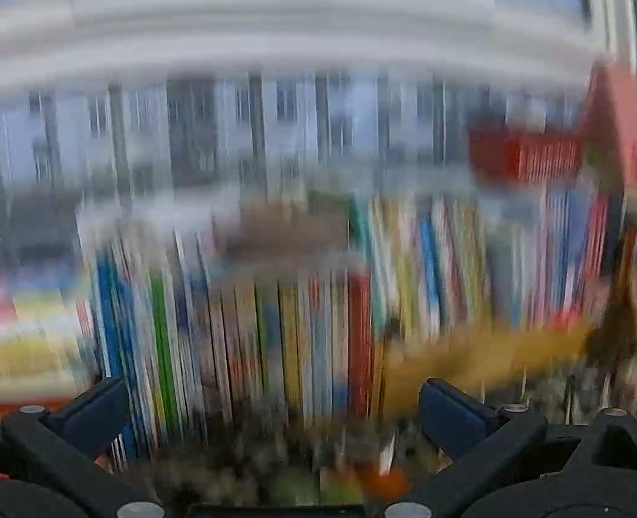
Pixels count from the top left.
Query: Estimate depth: point (368, 329). Answer in a sentence.
Result: The camera is 59.0 centimetres from point (368, 329).
Query: depth from camera for point (155, 314)
Answer in a sentence.
Result: It's about 49.7 centimetres away.
Query: what is distance of point (515, 164) to the camera
Answer in a sentence.
Result: Point (515, 164) sits about 65.7 centimetres away.
Query: whether point (515, 188) is farther from the viewer than point (37, 33)
Reply YES or NO.
Result: YES.
Query: How far from the camera would you say point (407, 195) is? Tell me briefly.
Result: Somewhere near 63.5 centimetres.
Query: Point (13, 90) is how far from the camera? Answer in a sentence.
Result: It's roughly 53.7 centimetres from the lens.
